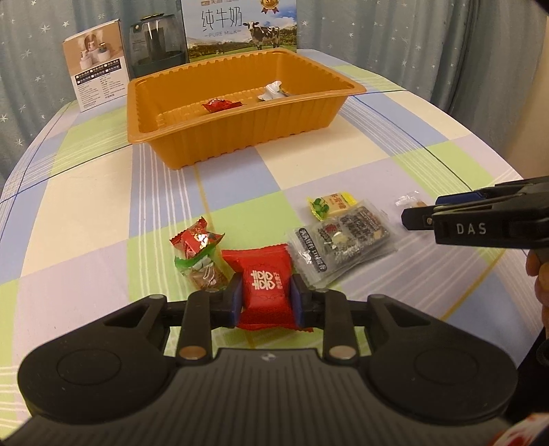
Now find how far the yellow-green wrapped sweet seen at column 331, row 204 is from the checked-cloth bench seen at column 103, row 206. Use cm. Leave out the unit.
22.9

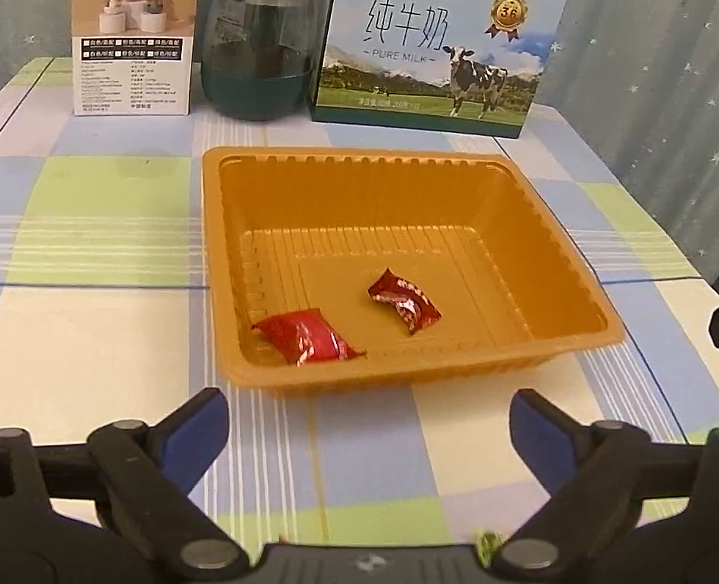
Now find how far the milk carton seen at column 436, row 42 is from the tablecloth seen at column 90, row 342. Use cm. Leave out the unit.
47.0

